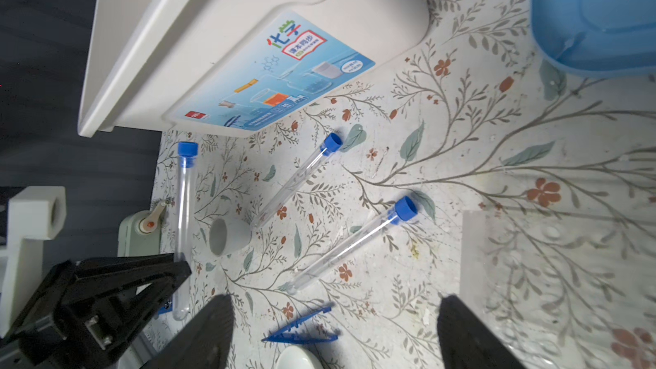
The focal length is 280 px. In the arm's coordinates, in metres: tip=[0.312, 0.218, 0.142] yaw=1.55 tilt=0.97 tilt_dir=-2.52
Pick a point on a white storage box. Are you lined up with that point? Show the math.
White storage box: at (252, 5)
Where the gripper would land if lowered straight down: (458, 268)
Gap right in the picture ~ -0.050 m
Gap up in the picture ~ 0.138 m
Picture right, in the arm's axes = (cos(yaw), sin(yaw)) = (cos(1.55), sin(1.55)) = (0.021, 1.000)
Picture up, in the arm's axes = (-sin(yaw), cos(yaw)) = (-1.000, 0.021)
Move = gap right * picture right + gap up * picture up = -0.050 * (0.021, 1.000) + 0.138 * (-1.000, 0.021) = (-0.139, -0.047) m
Goal = tip + move = (0.312, 0.218) + (-0.139, -0.047) = (0.173, 0.171) m
Distance to move = sqrt((-0.139)**2 + (-0.047)**2) = 0.147 m
Lined up (within 0.02 m)? 0.147 >= 0.02, so no
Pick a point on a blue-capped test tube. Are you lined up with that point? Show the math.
Blue-capped test tube: at (332, 143)
Where the gripper would land if lowered straight down: (458, 268)
Gap right in the picture ~ -0.099 m
Gap up in the picture ~ 0.099 m
Picture right, in the arm's axes = (cos(yaw), sin(yaw)) = (cos(1.55), sin(1.55)) = (0.021, 1.000)
Picture up, in the arm's axes = (-sin(yaw), cos(yaw)) = (-1.000, 0.021)
Move = gap right * picture right + gap up * picture up = -0.099 * (0.021, 1.000) + 0.099 * (-1.000, 0.021) = (-0.101, -0.097) m
Goal = tip + move = (0.312, 0.218) + (-0.101, -0.097) = (0.211, 0.121) m
Distance to move = sqrt((-0.101)**2 + (-0.097)**2) = 0.140 m
Lined up (within 0.02 m)? 0.140 >= 0.02, so no
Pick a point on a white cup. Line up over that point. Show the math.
White cup: at (230, 231)
Where the gripper would land if lowered straight down: (458, 268)
Gap right in the picture ~ -0.241 m
Gap up in the picture ~ 0.023 m
Picture right, in the arm's axes = (cos(yaw), sin(yaw)) = (cos(1.55), sin(1.55)) = (0.021, 1.000)
Picture up, in the arm's axes = (-sin(yaw), cos(yaw)) = (-1.000, 0.021)
Move = gap right * picture right + gap up * picture up = -0.241 * (0.021, 1.000) + 0.023 * (-1.000, 0.021) = (-0.028, -0.241) m
Goal = tip + move = (0.312, 0.218) + (-0.028, -0.241) = (0.284, -0.023) m
Distance to move = sqrt((-0.028)**2 + (-0.241)**2) = 0.243 m
Lined up to begin with (within 0.02 m)? 0.243 >= 0.02, so no
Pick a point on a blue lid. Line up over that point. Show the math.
Blue lid: at (189, 148)
Where the gripper would land if lowered straight down: (458, 268)
Gap right in the picture ~ -0.174 m
Gap up in the picture ~ 0.087 m
Picture right, in the arm's axes = (cos(yaw), sin(yaw)) = (cos(1.55), sin(1.55)) = (0.021, 1.000)
Picture up, in the arm's axes = (-sin(yaw), cos(yaw)) = (-1.000, 0.021)
Move = gap right * picture right + gap up * picture up = -0.174 * (0.021, 1.000) + 0.087 * (-1.000, 0.021) = (-0.091, -0.172) m
Goal = tip + move = (0.312, 0.218) + (-0.091, -0.172) = (0.221, 0.046) m
Distance to move = sqrt((-0.091)**2 + (-0.172)**2) = 0.195 m
Lined up to begin with (within 0.02 m)? 0.195 >= 0.02, so no
